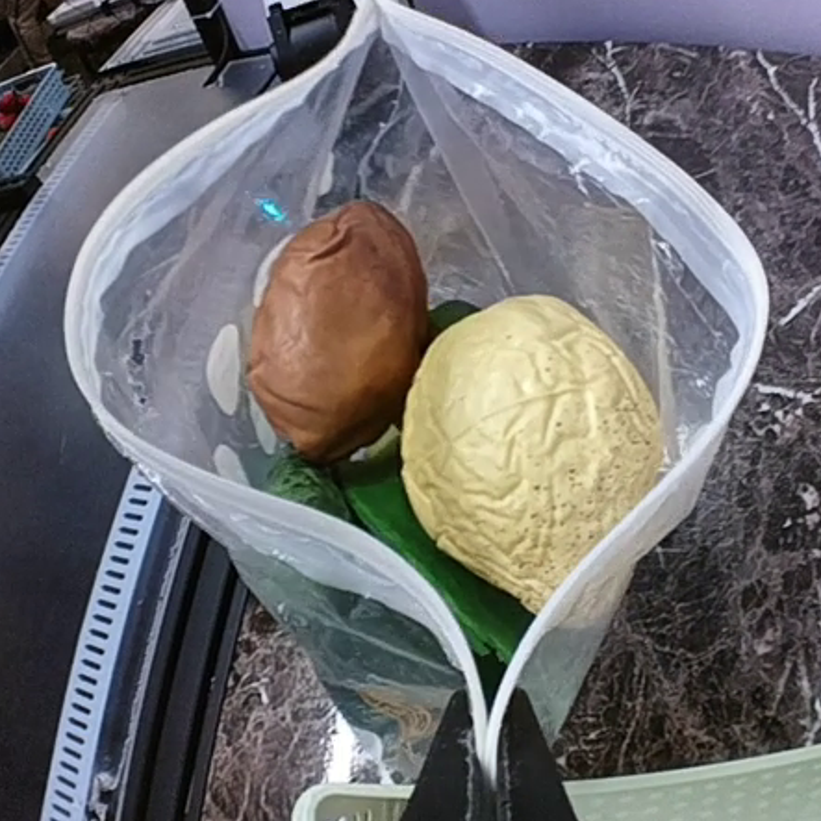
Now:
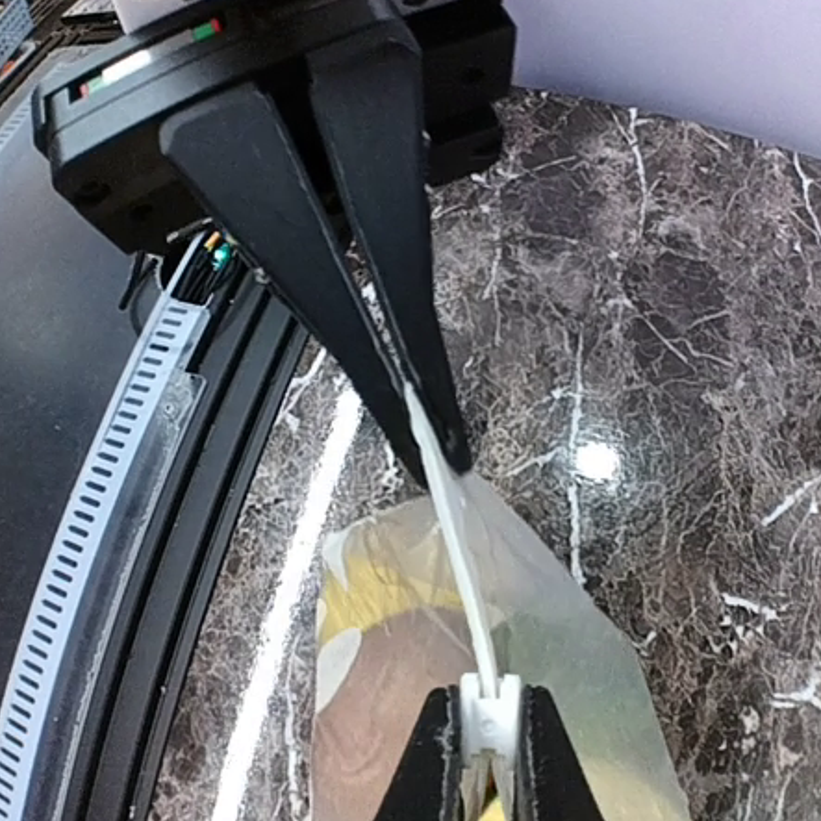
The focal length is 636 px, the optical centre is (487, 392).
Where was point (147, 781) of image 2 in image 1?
[227, 643]
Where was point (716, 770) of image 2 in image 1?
[785, 547]
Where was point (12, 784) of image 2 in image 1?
[95, 679]
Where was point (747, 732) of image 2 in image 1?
[809, 508]
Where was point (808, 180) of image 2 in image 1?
[773, 68]
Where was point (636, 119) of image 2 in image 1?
[612, 48]
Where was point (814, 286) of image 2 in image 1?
[791, 142]
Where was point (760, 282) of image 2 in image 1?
[741, 145]
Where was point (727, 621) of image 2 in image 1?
[765, 407]
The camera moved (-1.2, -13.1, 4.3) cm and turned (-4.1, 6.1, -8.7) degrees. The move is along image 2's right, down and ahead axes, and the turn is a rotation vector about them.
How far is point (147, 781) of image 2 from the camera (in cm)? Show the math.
In image 1: (227, 643)
Lens distortion: too large to triangulate
Depth by eye ≈ 29.2 cm
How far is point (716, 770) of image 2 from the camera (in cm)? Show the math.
In image 1: (785, 547)
Lens distortion: too large to triangulate
Depth by eye ≈ 30.5 cm
